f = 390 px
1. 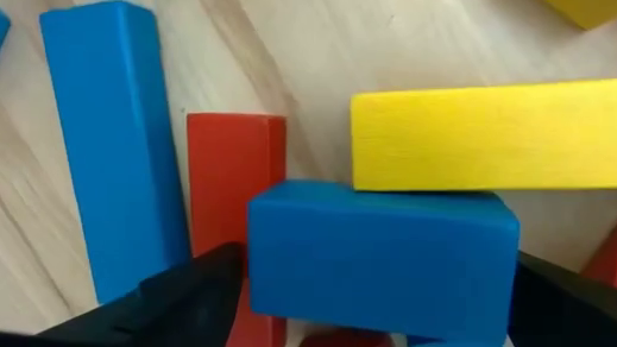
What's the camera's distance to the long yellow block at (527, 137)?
Roughly 3.2 inches.

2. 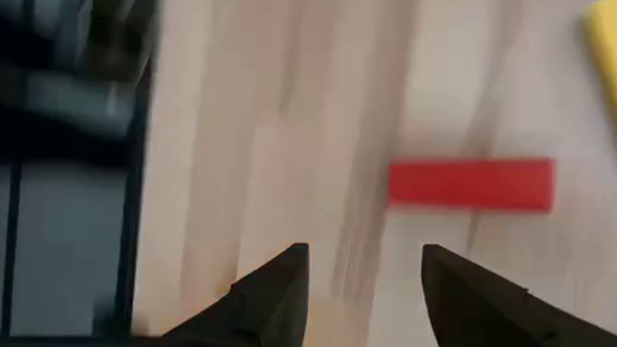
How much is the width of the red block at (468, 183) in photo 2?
Roughly 1.0 inches.

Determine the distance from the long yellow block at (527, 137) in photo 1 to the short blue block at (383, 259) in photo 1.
Roughly 1.6 inches.

